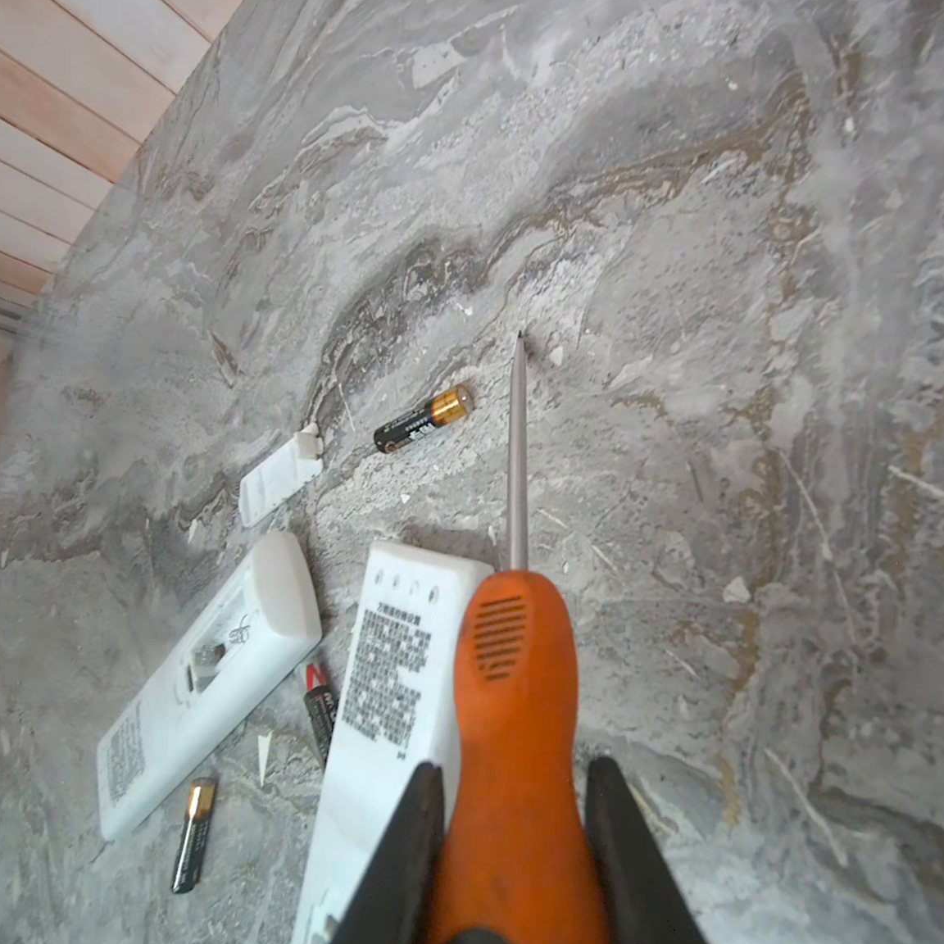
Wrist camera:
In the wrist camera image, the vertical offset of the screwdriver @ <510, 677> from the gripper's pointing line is 1.0 inches up.
